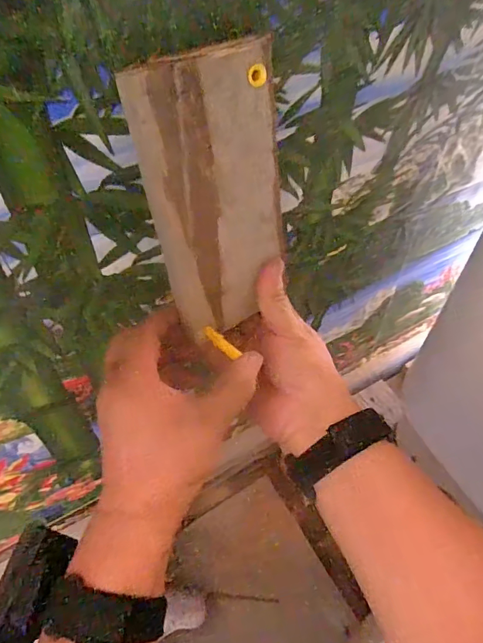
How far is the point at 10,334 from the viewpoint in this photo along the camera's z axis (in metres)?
0.316

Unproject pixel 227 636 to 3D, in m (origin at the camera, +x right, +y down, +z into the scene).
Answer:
(-0.021, 0.465, 0.653)

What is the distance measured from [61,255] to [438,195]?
1.310 feet

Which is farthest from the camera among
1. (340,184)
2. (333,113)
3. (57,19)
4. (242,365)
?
(340,184)

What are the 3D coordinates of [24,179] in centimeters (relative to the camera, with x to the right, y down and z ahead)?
(-12.2, -8.0, 24.9)

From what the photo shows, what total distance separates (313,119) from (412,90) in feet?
0.312

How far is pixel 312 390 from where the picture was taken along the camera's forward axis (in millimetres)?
324

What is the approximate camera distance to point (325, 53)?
294 mm

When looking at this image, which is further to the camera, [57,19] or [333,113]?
[333,113]

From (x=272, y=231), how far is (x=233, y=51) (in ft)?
0.391

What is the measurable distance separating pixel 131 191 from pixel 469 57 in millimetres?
302

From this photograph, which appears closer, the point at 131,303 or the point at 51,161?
the point at 51,161

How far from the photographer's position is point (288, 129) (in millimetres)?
322

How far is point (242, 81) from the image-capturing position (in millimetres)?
251

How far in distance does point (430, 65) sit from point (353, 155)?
0.085 m

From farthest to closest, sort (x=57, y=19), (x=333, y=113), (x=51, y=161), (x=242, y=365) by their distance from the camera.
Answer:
(x=333, y=113) → (x=242, y=365) → (x=51, y=161) → (x=57, y=19)

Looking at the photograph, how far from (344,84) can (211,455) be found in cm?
27.4

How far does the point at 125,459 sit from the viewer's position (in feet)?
0.863

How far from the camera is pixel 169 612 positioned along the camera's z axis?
0.644 meters

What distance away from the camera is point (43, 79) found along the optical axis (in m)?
0.221

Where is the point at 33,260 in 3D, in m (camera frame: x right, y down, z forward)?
(-0.134, -0.040, 0.285)

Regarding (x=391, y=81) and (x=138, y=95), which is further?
(x=391, y=81)

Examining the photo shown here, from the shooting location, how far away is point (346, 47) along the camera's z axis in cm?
30.0
